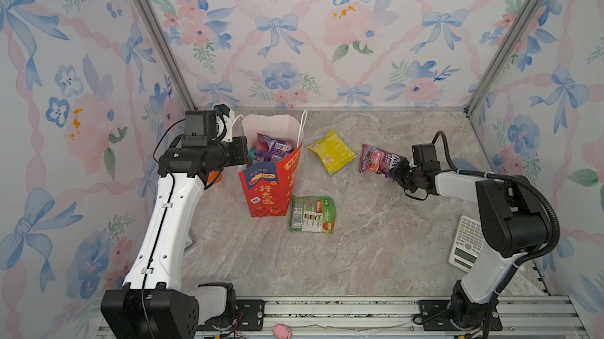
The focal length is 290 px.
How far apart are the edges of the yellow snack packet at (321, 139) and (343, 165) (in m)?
0.127
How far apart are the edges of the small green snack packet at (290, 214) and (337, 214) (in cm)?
15.1
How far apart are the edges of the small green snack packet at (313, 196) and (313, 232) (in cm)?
11.8
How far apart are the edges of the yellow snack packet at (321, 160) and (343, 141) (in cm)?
11.3
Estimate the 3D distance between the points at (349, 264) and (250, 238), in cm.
30.6
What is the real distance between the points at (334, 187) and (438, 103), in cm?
62.0
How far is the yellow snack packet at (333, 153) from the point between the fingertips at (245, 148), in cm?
37.7
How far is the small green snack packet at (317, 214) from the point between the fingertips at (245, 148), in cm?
32.8
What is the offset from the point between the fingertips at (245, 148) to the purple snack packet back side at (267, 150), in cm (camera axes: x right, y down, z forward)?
4.6, 0.8, 8.5
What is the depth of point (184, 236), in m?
0.458
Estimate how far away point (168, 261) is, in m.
0.412
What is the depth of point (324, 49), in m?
1.060
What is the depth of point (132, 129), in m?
0.866
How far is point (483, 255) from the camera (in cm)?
59.2
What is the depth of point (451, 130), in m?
1.167
